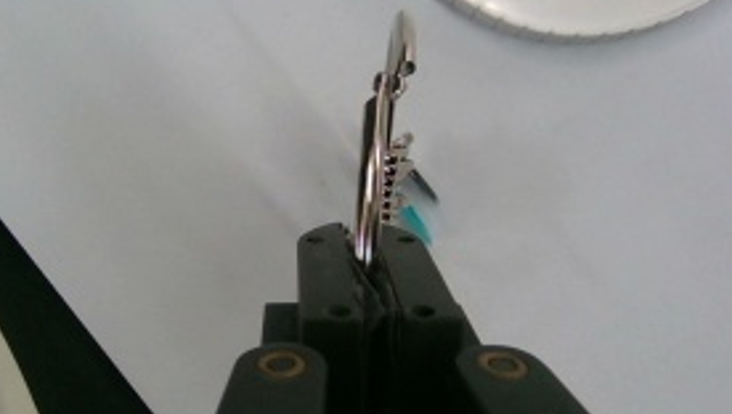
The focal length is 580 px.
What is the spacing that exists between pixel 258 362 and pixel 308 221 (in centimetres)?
19.5

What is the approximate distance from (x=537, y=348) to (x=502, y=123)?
10.3 centimetres

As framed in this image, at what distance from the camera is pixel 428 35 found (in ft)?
0.84

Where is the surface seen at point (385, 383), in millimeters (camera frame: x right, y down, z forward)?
(3, 26, 84)

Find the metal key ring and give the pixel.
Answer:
[377,139]

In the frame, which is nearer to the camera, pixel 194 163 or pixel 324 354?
pixel 324 354

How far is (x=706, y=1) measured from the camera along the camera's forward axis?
0.24 meters

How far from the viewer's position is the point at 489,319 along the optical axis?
0.27m

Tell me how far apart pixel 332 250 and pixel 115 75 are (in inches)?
7.88

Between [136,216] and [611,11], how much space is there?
22.3 centimetres

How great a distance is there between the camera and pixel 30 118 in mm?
267

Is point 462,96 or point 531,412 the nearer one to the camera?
point 531,412

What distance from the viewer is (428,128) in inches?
10.20

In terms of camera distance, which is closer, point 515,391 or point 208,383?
point 515,391

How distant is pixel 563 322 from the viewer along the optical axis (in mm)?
267

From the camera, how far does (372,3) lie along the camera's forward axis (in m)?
0.25

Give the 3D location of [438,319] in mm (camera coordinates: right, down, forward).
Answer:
(10, 16, 80)

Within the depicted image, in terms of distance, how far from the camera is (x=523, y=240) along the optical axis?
0.26 meters
